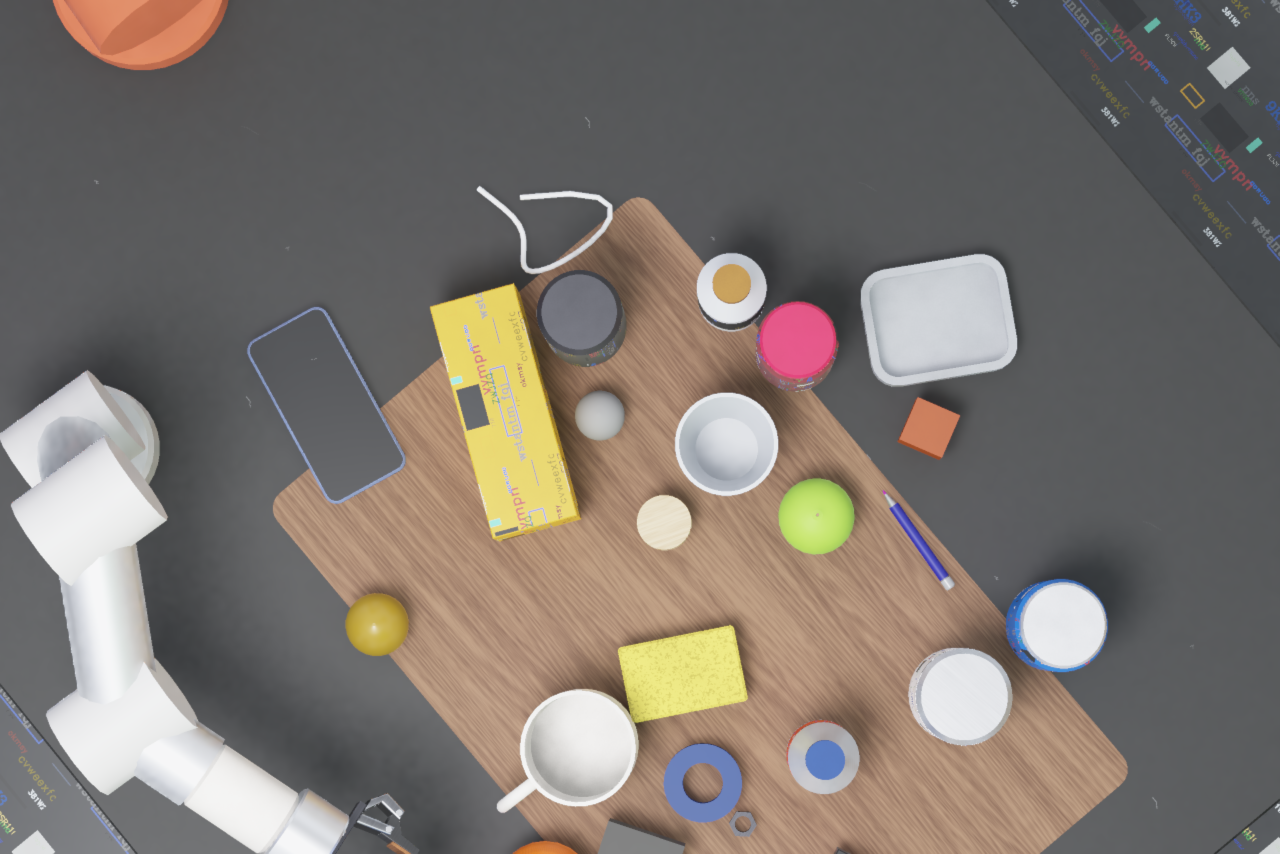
What depth would a depth sensor at the camera report for the can @ (582, 318)? Answer in m. Round it. Number only. 2.6
what is distance of the spot at pixel (494, 653) to the camera
Answer in m. Round it. Number only. 2.7
Checking: how far is the phone @ (326, 405) from my camera right now? Answer in m. Round it. Number only. 2.7
Say the depth of the spot at pixel (903, 598). Answer in m. Round it. Number only. 2.7
What's the as-the-crow-flies distance from the can @ (582, 318) to the bottle @ (822, 756)? Answer in m. Round it. Number only. 0.4
